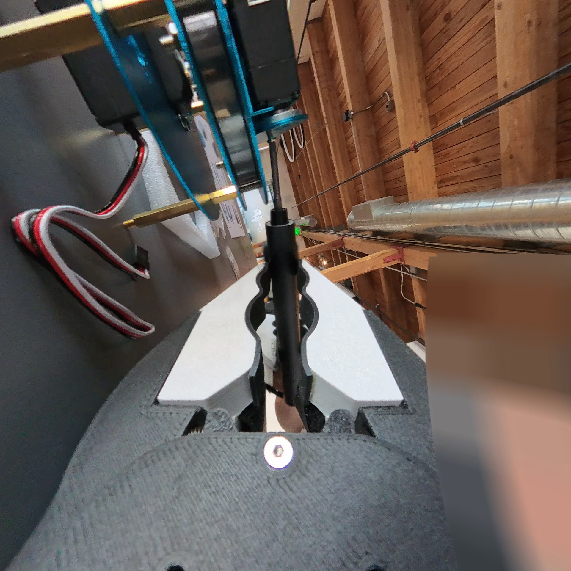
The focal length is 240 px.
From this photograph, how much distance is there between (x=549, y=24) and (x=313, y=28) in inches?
170.47

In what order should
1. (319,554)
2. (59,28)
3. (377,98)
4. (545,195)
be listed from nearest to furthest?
(319,554) < (59,28) < (545,195) < (377,98)

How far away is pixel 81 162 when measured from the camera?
0.110m

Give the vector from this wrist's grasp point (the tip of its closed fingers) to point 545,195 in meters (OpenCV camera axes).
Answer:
(1.442, -0.483, 1.175)

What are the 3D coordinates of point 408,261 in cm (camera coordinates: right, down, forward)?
(153.6, -30.0, 300.0)

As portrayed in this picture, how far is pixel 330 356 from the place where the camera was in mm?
76

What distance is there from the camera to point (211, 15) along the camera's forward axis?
0.066 meters

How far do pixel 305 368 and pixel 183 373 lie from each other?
3.7 cm

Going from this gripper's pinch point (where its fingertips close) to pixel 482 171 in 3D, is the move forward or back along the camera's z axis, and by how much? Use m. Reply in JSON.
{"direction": "forward", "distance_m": 2.157}

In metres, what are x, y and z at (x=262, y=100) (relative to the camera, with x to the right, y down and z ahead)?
(-0.009, -0.070, 0.090)

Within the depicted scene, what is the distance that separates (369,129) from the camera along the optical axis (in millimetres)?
3815

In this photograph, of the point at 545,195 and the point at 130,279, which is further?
the point at 545,195

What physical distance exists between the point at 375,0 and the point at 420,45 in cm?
113.4

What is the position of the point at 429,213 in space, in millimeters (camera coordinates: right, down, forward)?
(1346, -672, 2233)

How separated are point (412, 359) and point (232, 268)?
0.365 metres

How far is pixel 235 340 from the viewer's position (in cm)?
8.2

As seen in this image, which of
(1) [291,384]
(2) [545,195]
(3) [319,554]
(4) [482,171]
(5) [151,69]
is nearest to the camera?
(3) [319,554]

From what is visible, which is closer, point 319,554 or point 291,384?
point 319,554

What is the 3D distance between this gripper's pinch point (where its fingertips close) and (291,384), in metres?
0.082

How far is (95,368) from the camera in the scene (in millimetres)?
83

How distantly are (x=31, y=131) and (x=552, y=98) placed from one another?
8.964 ft

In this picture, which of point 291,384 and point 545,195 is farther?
point 545,195

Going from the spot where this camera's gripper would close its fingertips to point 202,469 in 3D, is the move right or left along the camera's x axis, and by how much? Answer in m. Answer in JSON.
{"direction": "left", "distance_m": 0.016}

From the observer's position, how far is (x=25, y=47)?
64mm

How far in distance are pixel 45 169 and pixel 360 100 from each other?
4.737 metres

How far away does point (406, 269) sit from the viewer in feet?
10.814

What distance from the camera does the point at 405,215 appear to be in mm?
2600
